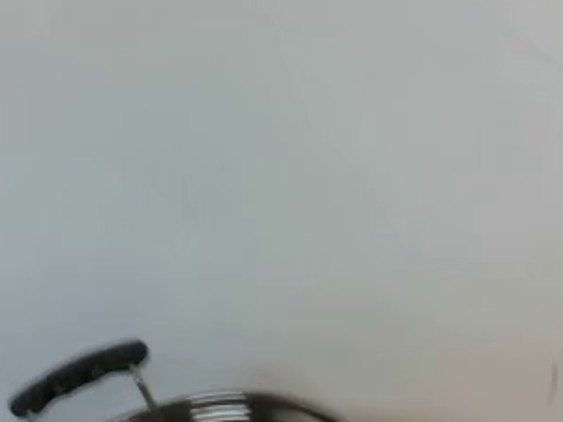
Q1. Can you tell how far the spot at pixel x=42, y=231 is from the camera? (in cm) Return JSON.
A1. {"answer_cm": 73.6}

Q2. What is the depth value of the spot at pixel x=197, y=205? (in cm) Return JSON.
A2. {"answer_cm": 64.9}

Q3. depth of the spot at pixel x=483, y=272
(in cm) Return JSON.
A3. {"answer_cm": 57.2}

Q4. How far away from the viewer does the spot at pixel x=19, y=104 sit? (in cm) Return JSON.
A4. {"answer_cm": 68.2}

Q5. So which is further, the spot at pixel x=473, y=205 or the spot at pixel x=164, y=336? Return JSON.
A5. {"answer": "spot at pixel x=164, y=336"}

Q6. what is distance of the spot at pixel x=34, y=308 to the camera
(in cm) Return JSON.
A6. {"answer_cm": 78.6}

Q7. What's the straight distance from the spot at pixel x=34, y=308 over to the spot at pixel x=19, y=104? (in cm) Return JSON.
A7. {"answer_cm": 17.0}

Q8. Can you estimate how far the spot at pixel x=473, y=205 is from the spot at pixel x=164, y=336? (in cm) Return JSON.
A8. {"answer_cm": 25.6}

